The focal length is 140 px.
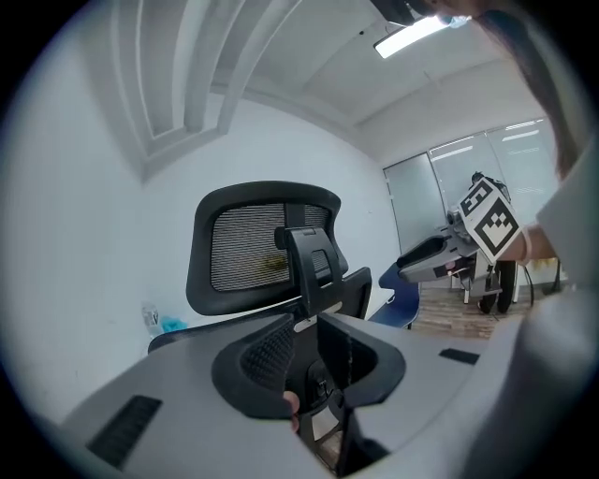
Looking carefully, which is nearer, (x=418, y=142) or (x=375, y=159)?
(x=418, y=142)

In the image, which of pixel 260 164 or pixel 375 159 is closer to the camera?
pixel 260 164

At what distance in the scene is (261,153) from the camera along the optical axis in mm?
937

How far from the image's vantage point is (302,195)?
0.20 metres

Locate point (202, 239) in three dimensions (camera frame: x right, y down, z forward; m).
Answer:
(-0.136, -0.002, 0.172)

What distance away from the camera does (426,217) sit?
5.838 feet

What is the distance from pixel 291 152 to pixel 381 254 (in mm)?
1673

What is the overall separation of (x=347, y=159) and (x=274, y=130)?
1.00 metres

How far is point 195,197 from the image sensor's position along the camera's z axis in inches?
26.64

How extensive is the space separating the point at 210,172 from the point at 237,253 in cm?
82.7

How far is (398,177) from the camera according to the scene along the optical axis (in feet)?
6.60

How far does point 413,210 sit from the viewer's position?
6.345 ft

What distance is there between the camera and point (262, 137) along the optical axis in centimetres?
94.9

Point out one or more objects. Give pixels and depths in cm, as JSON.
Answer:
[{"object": "chair", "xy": [262, 242], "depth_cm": 20.4}]

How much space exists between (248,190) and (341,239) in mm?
1261

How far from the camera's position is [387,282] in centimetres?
109.4

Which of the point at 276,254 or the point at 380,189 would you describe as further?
the point at 380,189

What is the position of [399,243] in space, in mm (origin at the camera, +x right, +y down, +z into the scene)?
(1746, 64, 2222)
